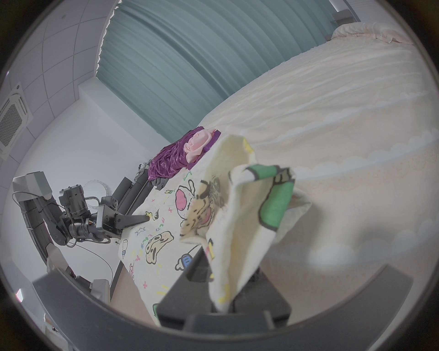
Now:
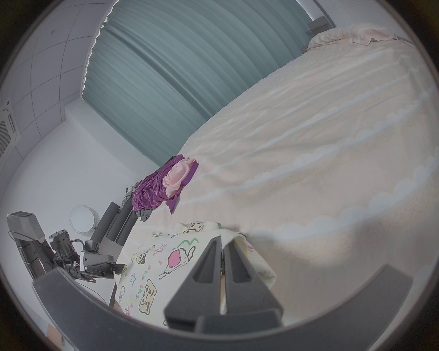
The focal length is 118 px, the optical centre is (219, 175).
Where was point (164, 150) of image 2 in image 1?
[179, 129]
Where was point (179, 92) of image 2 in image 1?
[197, 70]
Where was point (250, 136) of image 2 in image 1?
[277, 105]
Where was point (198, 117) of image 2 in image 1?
[216, 97]
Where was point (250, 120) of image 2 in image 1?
[276, 93]
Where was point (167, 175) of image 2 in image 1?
[188, 141]
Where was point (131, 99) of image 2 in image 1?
[147, 77]
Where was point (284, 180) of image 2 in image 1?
[316, 132]
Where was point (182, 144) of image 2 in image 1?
[198, 121]
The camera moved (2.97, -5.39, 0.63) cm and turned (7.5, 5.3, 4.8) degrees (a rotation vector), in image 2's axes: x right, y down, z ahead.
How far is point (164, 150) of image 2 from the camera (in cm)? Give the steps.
In image 1: (179, 129)
Lens distortion: small
With the camera's turn undone = (179, 129) rotated by (-7.5, -5.3, -4.8) degrees = (165, 149)
Shift in x = 165 − 164 = 1 px, too small to triangulate
Estimated depth ≈ 204.7 cm
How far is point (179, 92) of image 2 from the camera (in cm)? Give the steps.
In image 1: (197, 70)
Lens distortion: too large to triangulate
Estimated depth ≈ 127.7 cm
